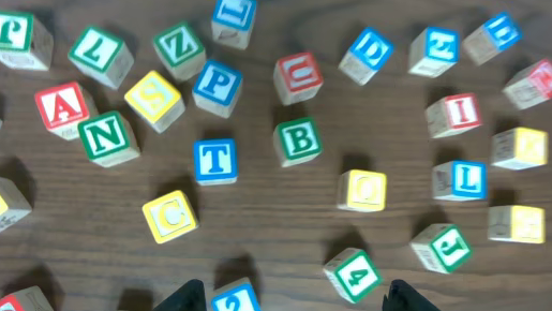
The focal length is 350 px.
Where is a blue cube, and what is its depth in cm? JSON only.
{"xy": [215, 156], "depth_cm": 25.8}
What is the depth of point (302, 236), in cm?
29.2
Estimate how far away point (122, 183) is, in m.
0.273
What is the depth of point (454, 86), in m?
0.337
